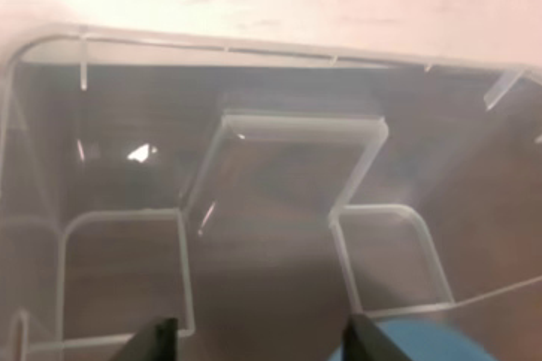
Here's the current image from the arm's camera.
- sideways alignment to the container at (256, 190): 0.5 centimeters to the right
- remaining gripper advance to the container at (256, 190): 18.9 centimeters
